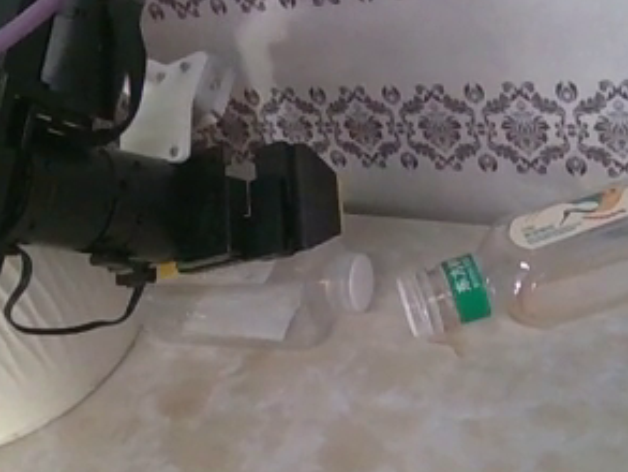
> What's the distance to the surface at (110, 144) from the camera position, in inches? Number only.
16.4
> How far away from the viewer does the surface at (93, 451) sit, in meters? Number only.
0.545
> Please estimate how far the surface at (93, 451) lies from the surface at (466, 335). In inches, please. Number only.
10.0
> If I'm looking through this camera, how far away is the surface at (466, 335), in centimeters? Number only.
52.9
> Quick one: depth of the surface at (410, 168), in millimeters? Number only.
627
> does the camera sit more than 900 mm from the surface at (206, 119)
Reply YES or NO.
NO
